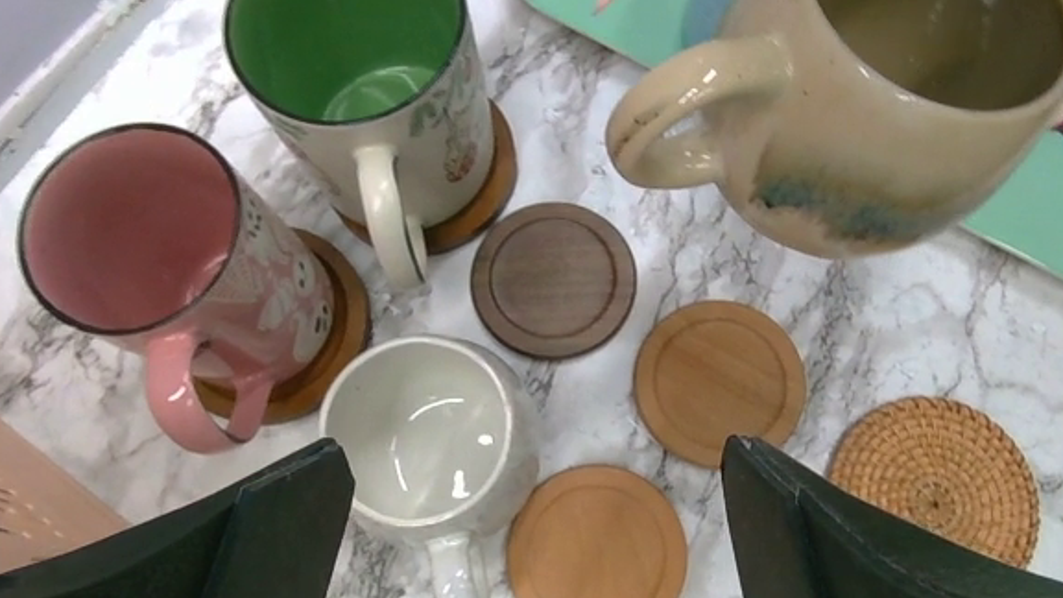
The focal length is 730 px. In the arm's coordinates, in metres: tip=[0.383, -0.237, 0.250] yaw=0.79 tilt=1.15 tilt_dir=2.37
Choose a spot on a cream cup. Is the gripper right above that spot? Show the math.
Cream cup: at (425, 447)
Spot straight below the gripper: (563, 522)
Offset right in the image ≈ -0.069 m
Offset up in the image ≈ 0.037 m
Image right, in the arm's axes = (cos(yaw), sin(yaw)) = (cos(0.79), sin(0.79)) = (0.704, 0.710)
Image up, in the arm's axes = (-sin(yaw), cos(yaw)) = (-0.710, 0.704)
Move = offset right * image right + offset up * image up = -0.069 * (0.704, 0.710) + 0.037 * (-0.710, 0.704) = (-0.075, -0.023) m
Goal = tip + move = (0.383, -0.237) + (-0.075, -0.023) = (0.308, -0.260) m
Distance to move = sqrt((-0.075)^2 + (-0.023)^2) = 0.078 m
Lined up (within 0.02 m)? 0.078 >= 0.02, so no
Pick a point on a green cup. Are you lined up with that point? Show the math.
Green cup: at (351, 41)
Spot straight below the gripper: (563, 522)
Offset right in the image ≈ -0.105 m
Offset up in the image ≈ 0.238 m
Image right, in the arm's axes = (cos(yaw), sin(yaw)) = (cos(0.79), sin(0.79)) = (0.704, 0.710)
Image up, in the arm's axes = (-sin(yaw), cos(yaw)) = (-0.710, 0.704)
Move = offset right * image right + offset up * image up = -0.105 * (0.704, 0.710) + 0.238 * (-0.710, 0.704) = (-0.243, 0.093) m
Goal = tip + move = (0.383, -0.237) + (-0.243, 0.093) = (0.140, -0.144) m
Distance to move = sqrt((-0.243)^2 + 0.093^2) = 0.260 m
Lined up (within 0.02 m)? 0.260 >= 0.02, so no
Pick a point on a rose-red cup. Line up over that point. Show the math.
Rose-red cup: at (130, 235)
Spot straight below the gripper: (563, 522)
Offset right in the image ≈ -0.182 m
Offset up in the image ≈ 0.115 m
Image right, in the arm's axes = (cos(yaw), sin(yaw)) = (cos(0.79), sin(0.79)) = (0.704, 0.710)
Image up, in the arm's axes = (-sin(yaw), cos(yaw)) = (-0.710, 0.704)
Move = offset right * image right + offset up * image up = -0.182 * (0.704, 0.710) + 0.115 * (-0.710, 0.704) = (-0.210, -0.048) m
Goal = tip + move = (0.383, -0.237) + (-0.210, -0.048) = (0.173, -0.285) m
Distance to move = sqrt((-0.210)^2 + (-0.048)^2) = 0.215 m
Lined up before the move (within 0.02 m)? 0.215 >= 0.02, so no
